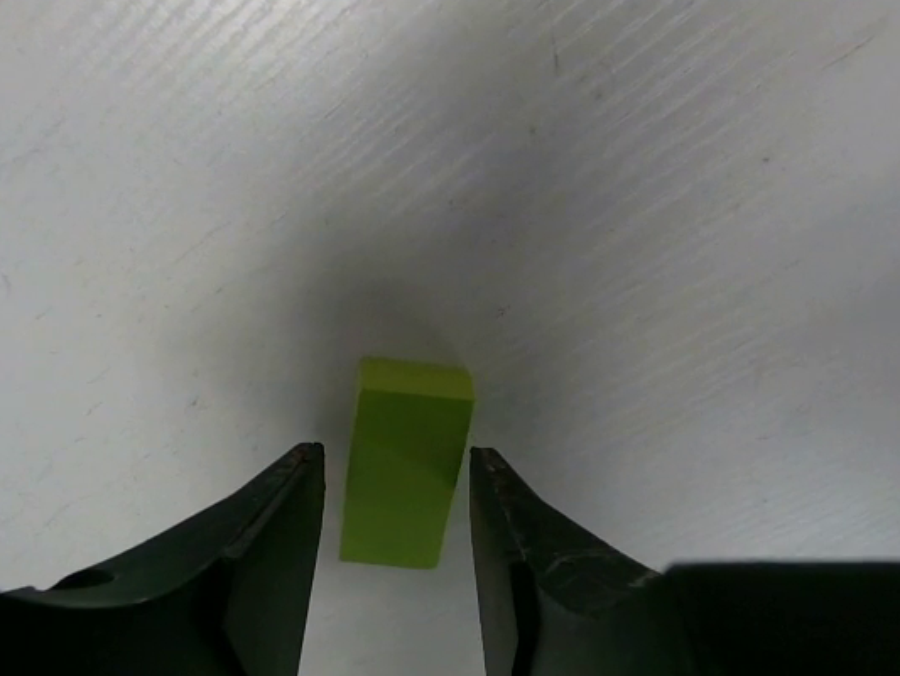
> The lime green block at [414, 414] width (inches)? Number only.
0.9
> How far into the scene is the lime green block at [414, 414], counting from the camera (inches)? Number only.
5.4
